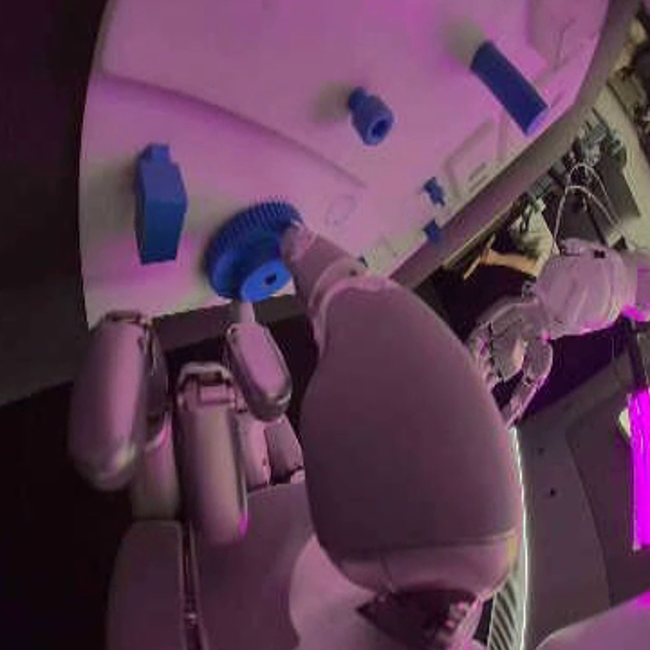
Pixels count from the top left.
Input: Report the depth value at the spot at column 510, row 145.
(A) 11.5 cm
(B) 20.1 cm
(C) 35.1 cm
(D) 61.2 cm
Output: (B)
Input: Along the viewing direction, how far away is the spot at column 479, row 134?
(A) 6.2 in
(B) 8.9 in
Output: (A)
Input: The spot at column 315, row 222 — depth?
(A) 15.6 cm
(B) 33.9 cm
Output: (A)
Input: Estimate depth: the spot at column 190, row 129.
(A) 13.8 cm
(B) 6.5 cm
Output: (B)
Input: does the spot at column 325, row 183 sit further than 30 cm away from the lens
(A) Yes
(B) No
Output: (B)
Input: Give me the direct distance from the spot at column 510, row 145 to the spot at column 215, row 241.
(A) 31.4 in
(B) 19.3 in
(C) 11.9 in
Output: (C)
